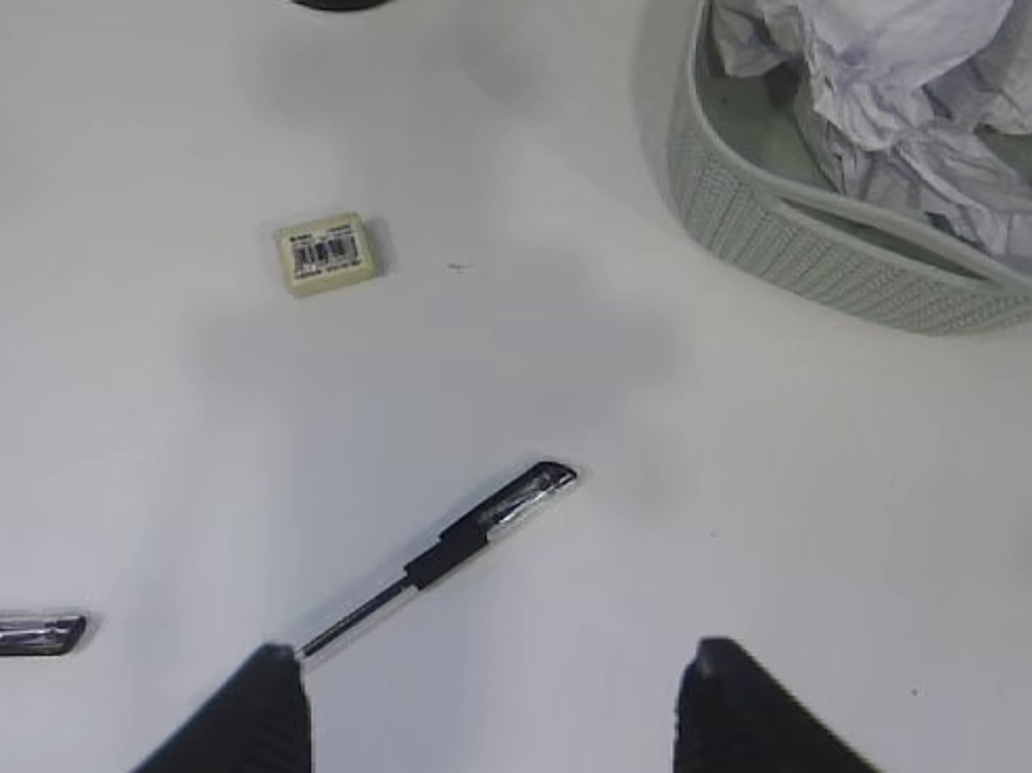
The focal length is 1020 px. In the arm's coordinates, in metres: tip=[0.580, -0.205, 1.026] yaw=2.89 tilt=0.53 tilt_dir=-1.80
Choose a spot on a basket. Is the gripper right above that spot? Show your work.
Basket: pixel (755, 201)
Where the gripper would land: (484, 599)
Offset right in the picture ≈ 0.082 m
Offset up in the picture ≈ 0.120 m
Picture right, in the arm's axes = (cos(yaw), sin(yaw)) = (cos(2.89), sin(2.89)) = (-0.969, 0.249)
Picture up, in the arm's axes = (-sin(yaw), cos(yaw)) = (-0.249, -0.969)
Move = offset right × picture right + offset up × picture up = 0.082 × (-0.969, 0.249) + 0.120 × (-0.249, -0.969) = (-0.109, -0.096) m
Target = tip + move = (0.580, -0.205) + (-0.109, -0.096) = (0.471, -0.301) m
Distance to move = √((-0.109)² + (-0.096)²) = 0.145 m
Lined up (within 0.02 m)? 0.145 ≥ 0.02, so no
